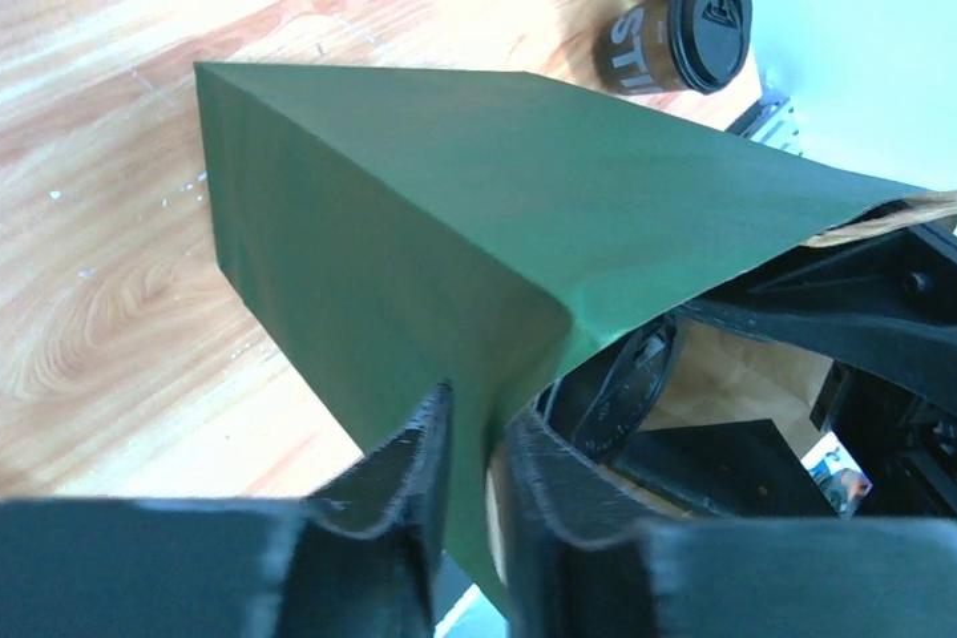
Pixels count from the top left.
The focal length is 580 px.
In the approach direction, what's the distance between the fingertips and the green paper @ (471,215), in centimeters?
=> 3.3 cm
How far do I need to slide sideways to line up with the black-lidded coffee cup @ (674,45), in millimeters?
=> right by 142 mm
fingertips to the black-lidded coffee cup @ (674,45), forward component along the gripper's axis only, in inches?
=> 13.4 in
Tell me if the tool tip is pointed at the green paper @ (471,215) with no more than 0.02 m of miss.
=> nope
